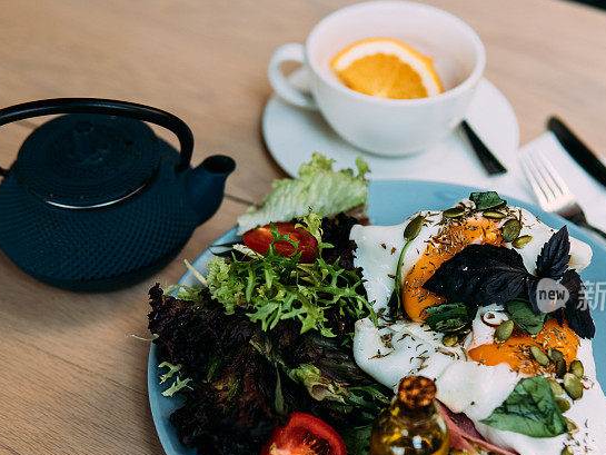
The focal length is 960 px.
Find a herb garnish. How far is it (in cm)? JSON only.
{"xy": [515, 282], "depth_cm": 48.4}
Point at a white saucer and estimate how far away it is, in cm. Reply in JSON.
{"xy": [426, 165], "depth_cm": 64.6}
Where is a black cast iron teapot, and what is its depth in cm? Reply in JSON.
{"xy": [97, 191], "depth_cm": 51.4}
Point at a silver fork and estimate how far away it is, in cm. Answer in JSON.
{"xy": [574, 214], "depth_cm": 60.8}
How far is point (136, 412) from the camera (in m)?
0.52
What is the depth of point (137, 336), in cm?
54.6
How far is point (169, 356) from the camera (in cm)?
49.6
